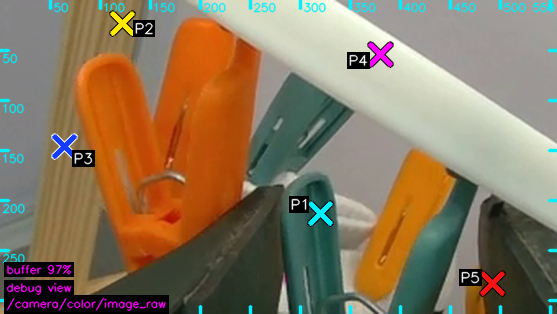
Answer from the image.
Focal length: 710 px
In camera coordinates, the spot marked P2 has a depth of 50.3 cm.
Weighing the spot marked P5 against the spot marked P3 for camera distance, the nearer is the spot marked P5.
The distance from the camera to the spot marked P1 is 15.7 cm.
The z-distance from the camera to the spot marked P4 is 12.5 cm.
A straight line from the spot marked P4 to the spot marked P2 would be 40.4 cm long.
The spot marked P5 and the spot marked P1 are 4.4 cm apart.
